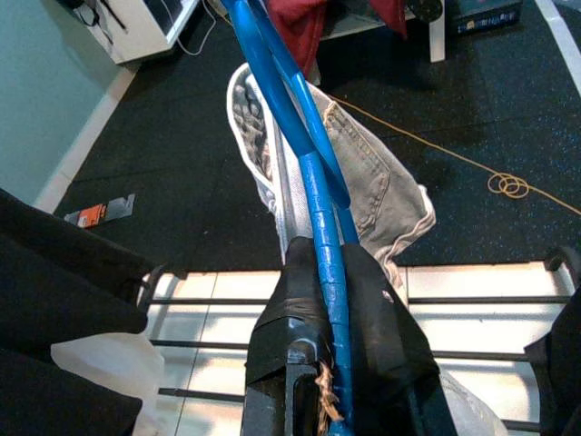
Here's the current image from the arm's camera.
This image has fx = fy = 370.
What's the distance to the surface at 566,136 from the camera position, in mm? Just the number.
966
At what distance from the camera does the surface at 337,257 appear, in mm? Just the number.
74
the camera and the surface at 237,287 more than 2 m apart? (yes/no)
No
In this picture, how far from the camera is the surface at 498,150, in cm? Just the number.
101
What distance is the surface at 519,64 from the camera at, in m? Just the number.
1.15
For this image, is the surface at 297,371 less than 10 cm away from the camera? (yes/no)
Yes
